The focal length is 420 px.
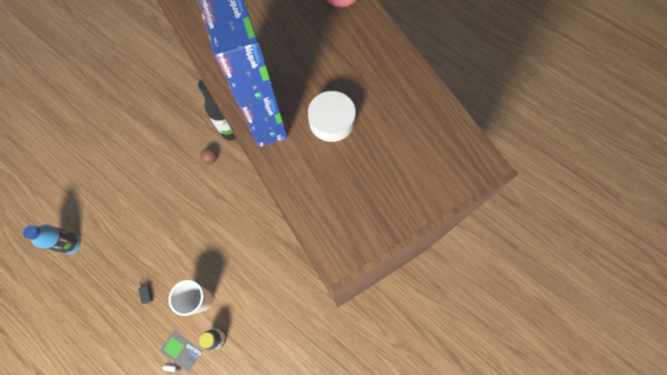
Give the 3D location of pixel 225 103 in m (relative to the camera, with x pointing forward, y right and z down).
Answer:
(0.516, -0.133, -0.105)

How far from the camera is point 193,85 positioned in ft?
3.848

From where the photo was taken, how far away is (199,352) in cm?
95.7

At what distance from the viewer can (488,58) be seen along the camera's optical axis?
118.0cm

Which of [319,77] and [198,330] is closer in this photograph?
[319,77]

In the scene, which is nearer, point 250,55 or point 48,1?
point 250,55

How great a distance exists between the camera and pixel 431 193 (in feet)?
1.558

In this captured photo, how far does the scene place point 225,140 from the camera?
44.04 inches

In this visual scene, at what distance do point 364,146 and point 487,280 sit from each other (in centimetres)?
65.8

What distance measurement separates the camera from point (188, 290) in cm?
95.6

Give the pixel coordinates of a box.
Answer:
(243, 67)

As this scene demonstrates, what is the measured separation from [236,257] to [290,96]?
609 millimetres

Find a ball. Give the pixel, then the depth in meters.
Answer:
[208, 156], 1.062 meters

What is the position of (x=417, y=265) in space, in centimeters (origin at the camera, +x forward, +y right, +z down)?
(100.8, 20.3, 19.0)

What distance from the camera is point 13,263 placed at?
102.9cm

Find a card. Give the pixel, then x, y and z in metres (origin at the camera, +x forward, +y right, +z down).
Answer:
(181, 350), at (0.959, -0.351, 0.377)

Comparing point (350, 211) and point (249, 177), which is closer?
point (350, 211)

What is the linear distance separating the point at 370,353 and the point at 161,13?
1.128 meters

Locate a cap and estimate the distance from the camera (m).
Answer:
(331, 116), 0.483 m

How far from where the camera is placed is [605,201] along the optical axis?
104.7 cm

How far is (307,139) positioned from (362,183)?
0.085 metres
